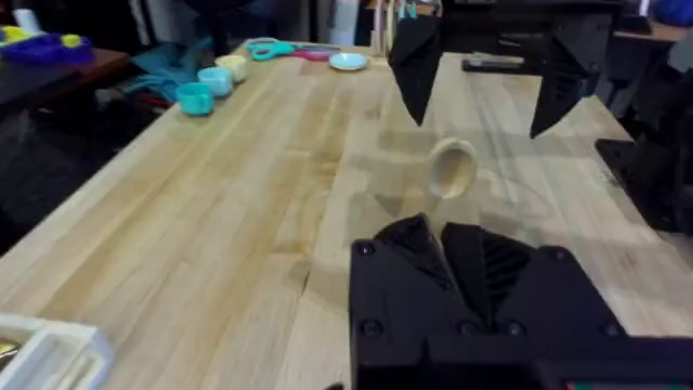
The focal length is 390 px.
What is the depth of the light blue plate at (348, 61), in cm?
82.1
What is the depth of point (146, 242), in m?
0.427
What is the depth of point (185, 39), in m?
2.281
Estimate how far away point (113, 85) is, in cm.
203.7
